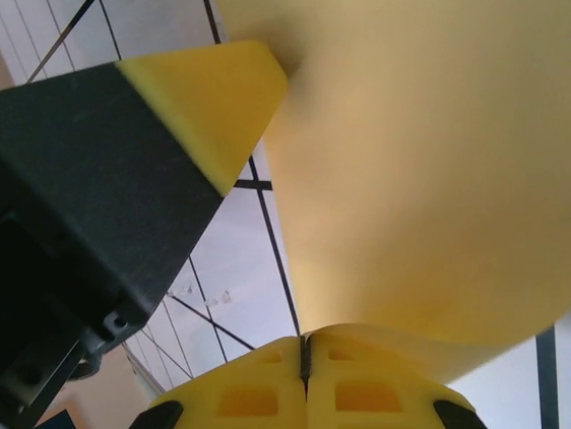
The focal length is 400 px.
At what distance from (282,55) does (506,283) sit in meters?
0.085

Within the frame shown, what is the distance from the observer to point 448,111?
0.277 feet

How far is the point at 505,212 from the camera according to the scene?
0.272 ft

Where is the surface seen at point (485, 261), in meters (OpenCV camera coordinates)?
(0.046, 0.011, 0.091)

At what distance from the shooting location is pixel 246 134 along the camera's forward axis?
0.096 metres

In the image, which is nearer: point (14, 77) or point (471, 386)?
point (471, 386)

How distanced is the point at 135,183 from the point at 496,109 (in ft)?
0.245

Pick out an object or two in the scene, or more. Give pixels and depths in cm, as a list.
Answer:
- sheet (430, 165): 9.3 cm

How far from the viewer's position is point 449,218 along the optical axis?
94 mm

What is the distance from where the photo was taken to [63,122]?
79 millimetres

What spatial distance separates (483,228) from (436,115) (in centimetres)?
2.7

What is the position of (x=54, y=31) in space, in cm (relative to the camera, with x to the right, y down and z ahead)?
(-16.7, -13.3, 29.1)

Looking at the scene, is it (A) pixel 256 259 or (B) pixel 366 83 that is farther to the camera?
(A) pixel 256 259

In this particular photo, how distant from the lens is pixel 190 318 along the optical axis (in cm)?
30.5

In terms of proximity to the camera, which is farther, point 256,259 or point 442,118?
point 256,259

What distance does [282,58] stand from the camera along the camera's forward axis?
11.8 centimetres

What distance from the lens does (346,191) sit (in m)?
0.118

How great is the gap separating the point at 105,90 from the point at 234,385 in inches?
2.44
